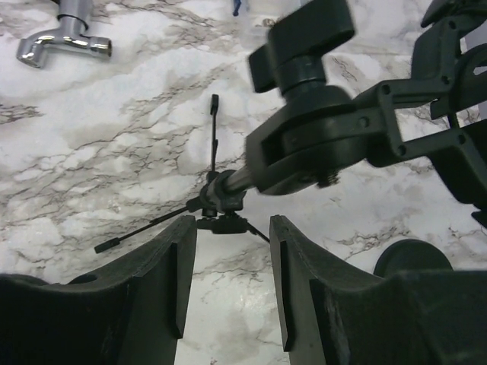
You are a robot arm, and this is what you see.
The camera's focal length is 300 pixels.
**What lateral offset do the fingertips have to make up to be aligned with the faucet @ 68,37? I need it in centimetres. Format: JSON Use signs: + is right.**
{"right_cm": -16.4}

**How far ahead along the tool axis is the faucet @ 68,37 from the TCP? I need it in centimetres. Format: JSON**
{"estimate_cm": 21.4}

